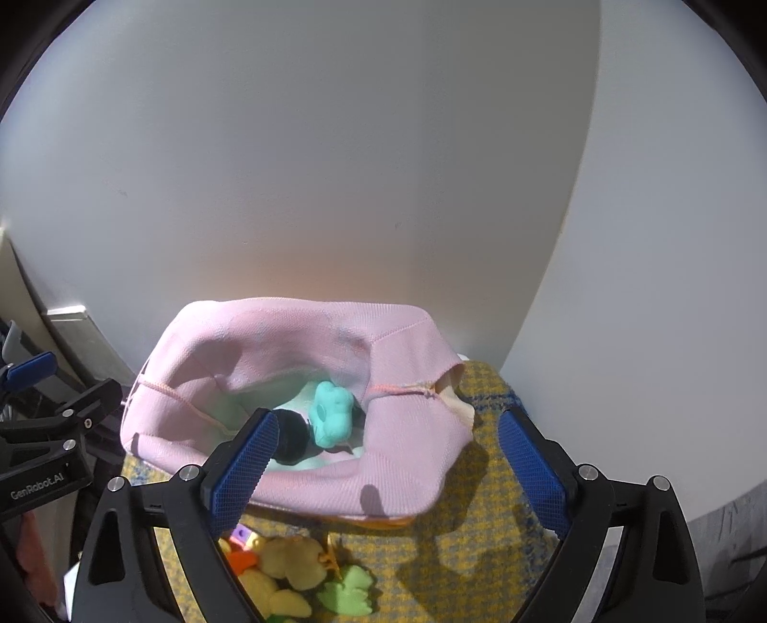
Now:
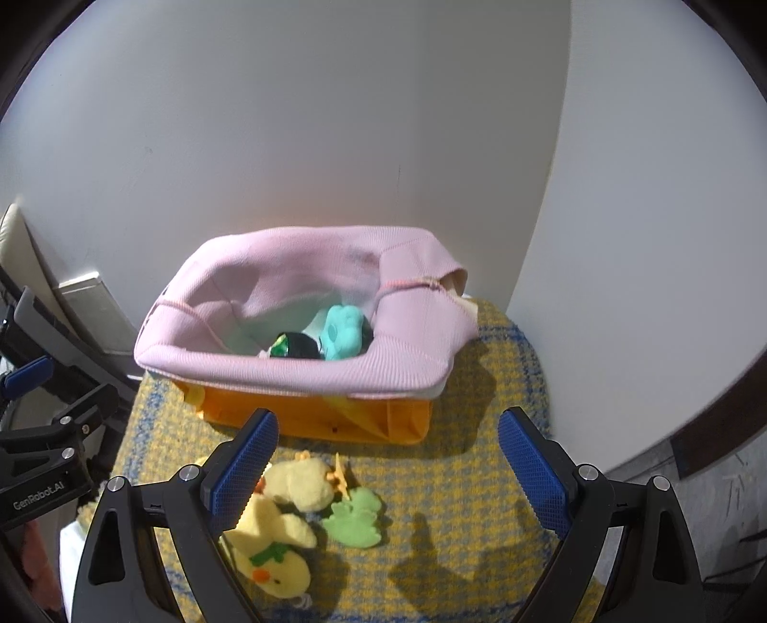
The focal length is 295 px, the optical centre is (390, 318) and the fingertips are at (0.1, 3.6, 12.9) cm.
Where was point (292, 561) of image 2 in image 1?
out of view
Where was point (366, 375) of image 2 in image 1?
[357, 502]
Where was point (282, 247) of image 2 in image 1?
[265, 322]
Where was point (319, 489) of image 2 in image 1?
[311, 570]
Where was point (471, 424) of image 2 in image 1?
[461, 504]
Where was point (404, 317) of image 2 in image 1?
[395, 430]
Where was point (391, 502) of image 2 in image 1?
[381, 576]
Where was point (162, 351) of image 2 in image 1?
[146, 444]
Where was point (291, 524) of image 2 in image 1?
[288, 599]
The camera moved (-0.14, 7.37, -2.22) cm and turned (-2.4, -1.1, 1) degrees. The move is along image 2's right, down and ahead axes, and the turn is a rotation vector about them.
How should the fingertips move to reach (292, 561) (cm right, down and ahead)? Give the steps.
Match in image 1: out of view, so can't triangulate
Estimated depth ~ 18.0 cm
Right of the camera ~ -8.6 cm
Down from the camera ~ 21.2 cm
From the fingertips = (right, down, depth) - fingertips = (-8.6, 21.2, 18.0) - (0.1, 3.6, 12.9) = (-8.7, 17.6, 5.1) cm
Between the fingers? no
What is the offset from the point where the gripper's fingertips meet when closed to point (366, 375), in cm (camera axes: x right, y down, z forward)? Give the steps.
Match in image 1: (357, 502)
Lens distortion: too large to triangulate
Estimated depth ~ 18.9 cm
Right of the camera = (x - centre x) * depth / focal length = (366 - 390) * 18.9 / 295 = -1.5 cm
Down from the camera = (y - centre y) * depth / focal length = (375 - 318) * 18.9 / 295 = 3.7 cm
From the fingertips = (right, down, depth) - fingertips = (-1.5, 3.7, 18.9) - (0.1, 3.6, 12.9) = (-1.6, 0.1, 6.0) cm
Between the fingers? no
